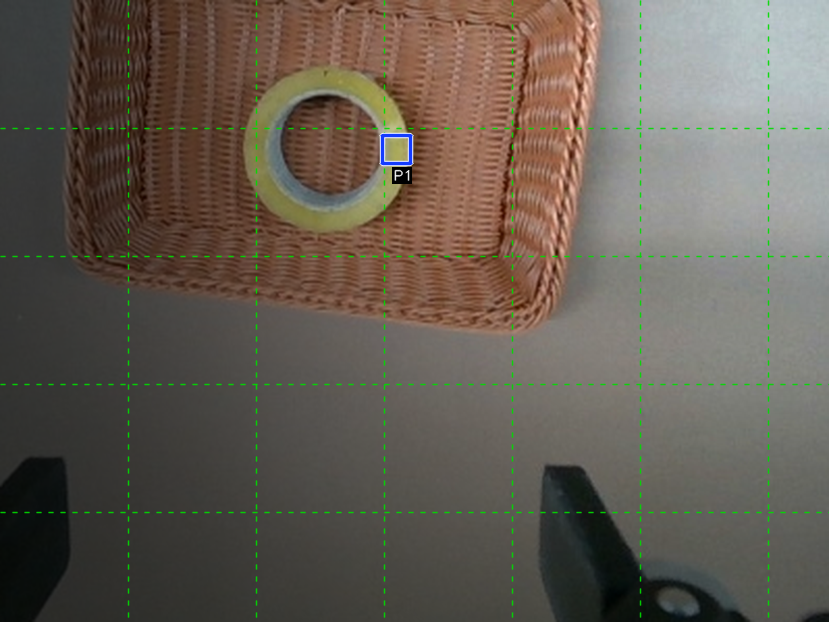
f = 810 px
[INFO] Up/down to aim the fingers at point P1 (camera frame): Up.
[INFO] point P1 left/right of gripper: Right.
